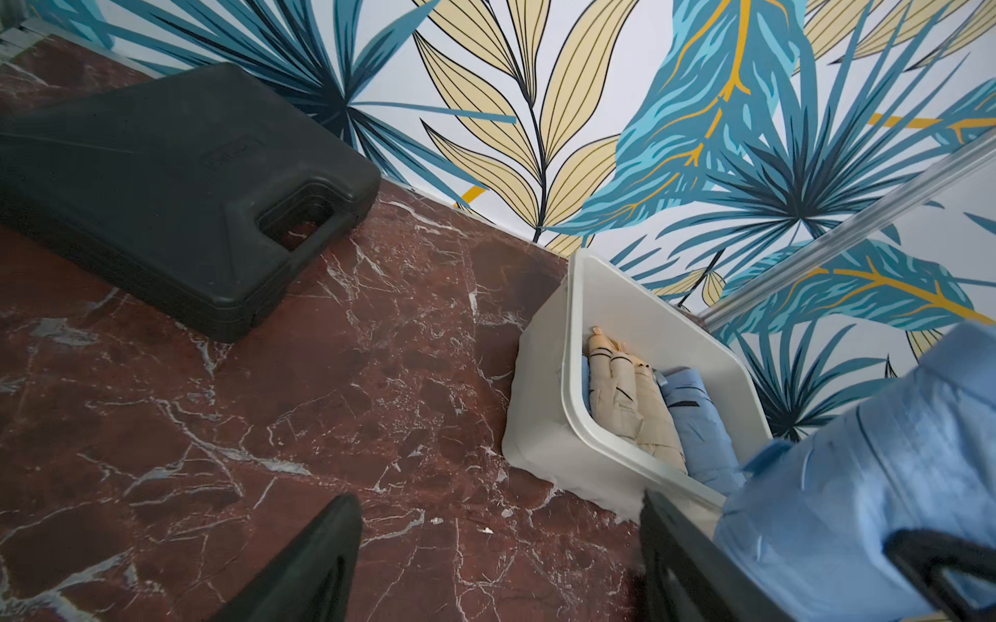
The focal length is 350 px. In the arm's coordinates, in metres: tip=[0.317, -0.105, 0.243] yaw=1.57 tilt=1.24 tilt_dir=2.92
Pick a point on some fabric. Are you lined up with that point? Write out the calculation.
Fabric: at (897, 467)
Going straight down, the gripper lands at: (313, 580)
Gap right in the image ≈ 0.175 m
Gap up in the image ≈ 0.026 m
Image right, in the arm's axes = (cos(yaw), sin(yaw)) = (cos(1.57), sin(1.57)) = (0.001, 1.000)
Image up, in the arm's axes = (-sin(yaw), cos(yaw)) = (-1.000, 0.001)
Move = gap right × image right + gap up × image up = 0.175 × (0.001, 1.000) + 0.026 × (-1.000, 0.001) = (-0.026, 0.175) m
Target = tip + move = (0.317, -0.105) + (-0.026, 0.175) = (0.291, 0.070) m
Length of the move = √((-0.026)² + 0.175²) = 0.177 m
Lined up (within 0.02 m)? 0.177 ≥ 0.02, so no
